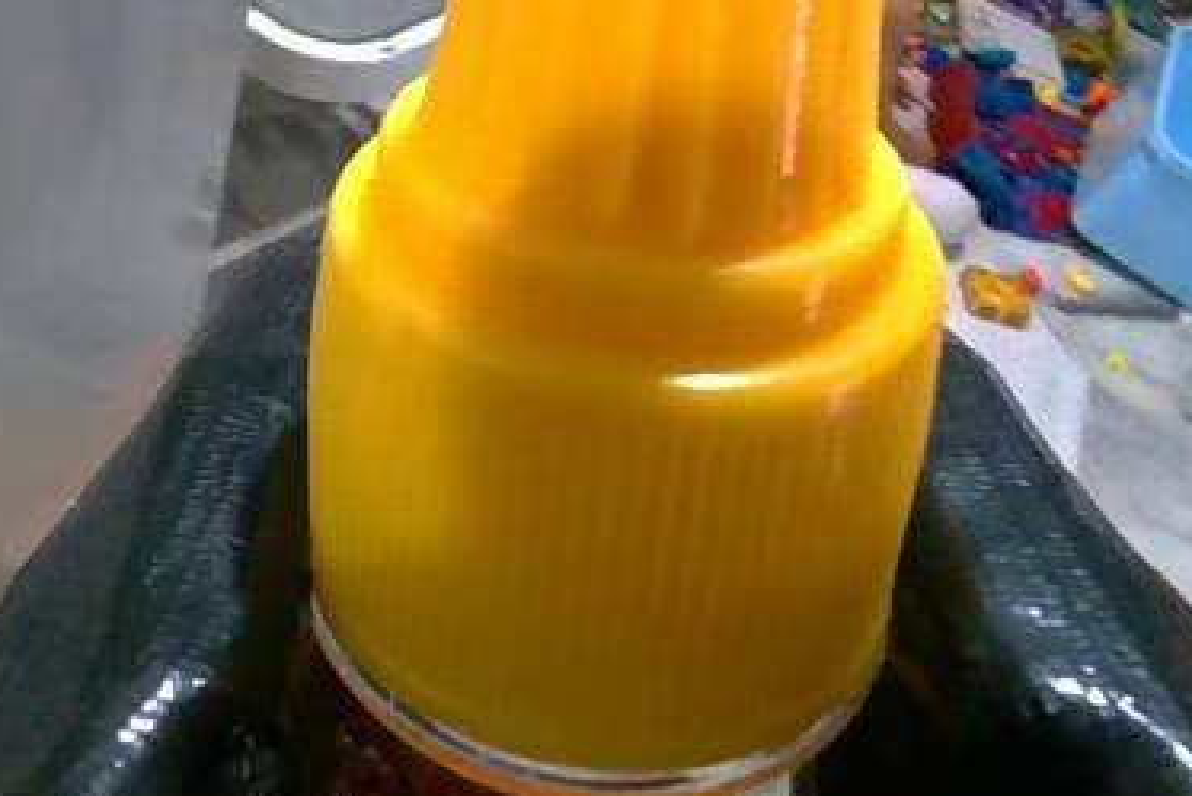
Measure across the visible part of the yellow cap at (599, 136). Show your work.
Actual span ≈ 2.5 cm
Edges: (388, 120), (894, 159)
Apparent span = sqrt((894 - 388)^2 + (159 - 120)^2) = 508 px
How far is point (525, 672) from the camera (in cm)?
5.9
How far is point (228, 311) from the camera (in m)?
0.078
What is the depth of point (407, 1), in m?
0.864
